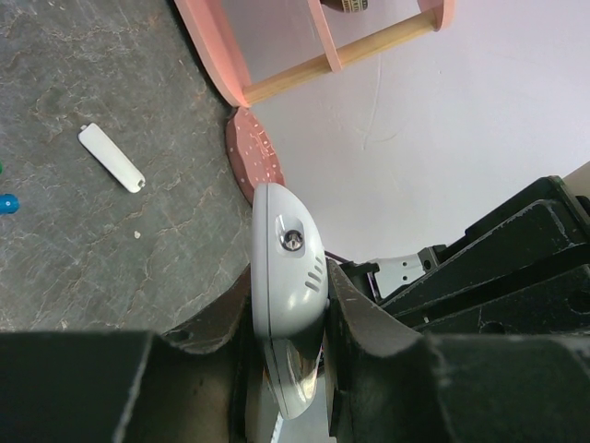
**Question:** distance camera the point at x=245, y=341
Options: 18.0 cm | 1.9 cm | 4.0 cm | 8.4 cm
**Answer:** 8.4 cm

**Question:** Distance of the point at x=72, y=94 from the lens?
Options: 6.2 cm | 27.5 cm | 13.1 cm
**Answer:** 27.5 cm

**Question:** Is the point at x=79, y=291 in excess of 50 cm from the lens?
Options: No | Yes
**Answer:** No

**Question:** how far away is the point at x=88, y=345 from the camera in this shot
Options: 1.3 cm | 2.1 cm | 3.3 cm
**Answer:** 3.3 cm

